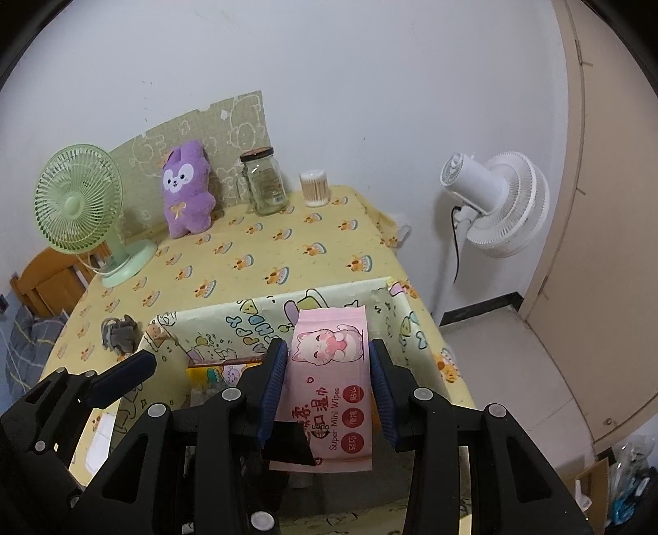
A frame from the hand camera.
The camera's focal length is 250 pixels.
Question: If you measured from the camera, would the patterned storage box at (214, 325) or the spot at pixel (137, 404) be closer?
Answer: the spot at pixel (137, 404)

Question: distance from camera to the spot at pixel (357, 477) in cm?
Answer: roughly 13.7 centimetres

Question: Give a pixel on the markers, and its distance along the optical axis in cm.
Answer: not in view

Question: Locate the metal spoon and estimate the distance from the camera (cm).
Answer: no metal spoon visible

